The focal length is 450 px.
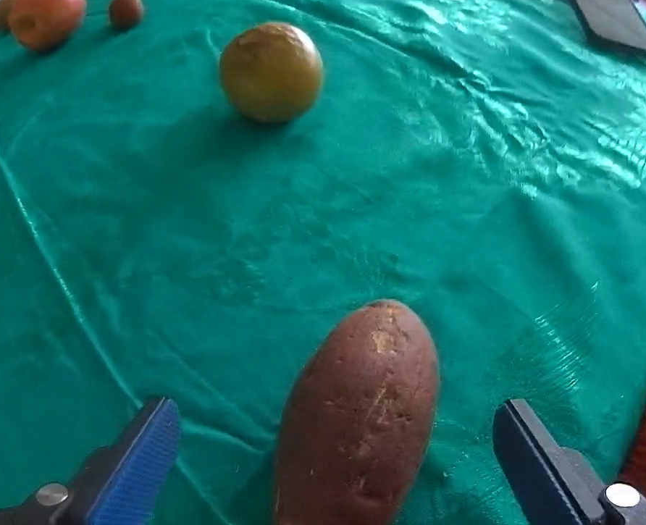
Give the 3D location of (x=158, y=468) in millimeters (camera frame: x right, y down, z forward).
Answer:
(-41, 50, 96)

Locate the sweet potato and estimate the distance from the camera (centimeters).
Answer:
(357,454), 9.3 centimeters

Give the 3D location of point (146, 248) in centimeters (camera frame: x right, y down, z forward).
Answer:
(-7.2, -0.6, 17.3)

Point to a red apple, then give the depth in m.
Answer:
[48, 12], 0.265 m

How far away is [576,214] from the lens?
179 millimetres

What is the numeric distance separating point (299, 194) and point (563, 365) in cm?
12.4

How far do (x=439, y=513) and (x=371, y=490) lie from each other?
4.0 cm

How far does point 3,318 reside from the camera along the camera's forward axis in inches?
6.09

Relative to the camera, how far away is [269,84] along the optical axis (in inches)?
7.41

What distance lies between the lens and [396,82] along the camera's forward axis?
23.7cm

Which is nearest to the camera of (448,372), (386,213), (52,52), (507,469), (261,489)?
(507,469)

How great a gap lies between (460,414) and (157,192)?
0.155 m

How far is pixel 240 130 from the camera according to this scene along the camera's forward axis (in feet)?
0.702

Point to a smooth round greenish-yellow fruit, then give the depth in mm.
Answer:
(272, 72), 186 mm

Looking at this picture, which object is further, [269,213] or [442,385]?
[269,213]

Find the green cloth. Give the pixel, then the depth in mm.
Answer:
[486,164], 197 mm

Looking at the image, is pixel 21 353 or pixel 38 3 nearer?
pixel 21 353

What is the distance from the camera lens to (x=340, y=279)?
162 millimetres

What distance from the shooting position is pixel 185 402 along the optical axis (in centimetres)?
13.6

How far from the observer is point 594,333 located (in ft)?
0.479

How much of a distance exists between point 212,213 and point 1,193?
135mm
